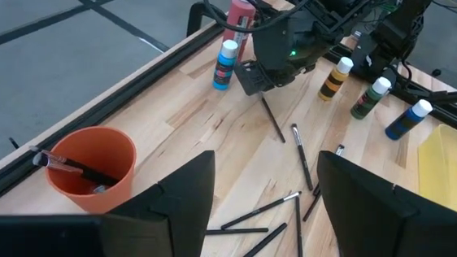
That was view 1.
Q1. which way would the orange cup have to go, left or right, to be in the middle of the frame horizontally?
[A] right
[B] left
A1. A

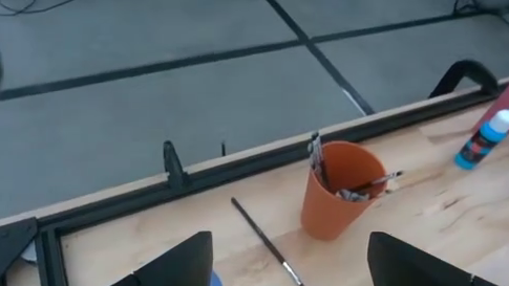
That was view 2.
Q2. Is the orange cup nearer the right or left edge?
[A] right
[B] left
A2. A

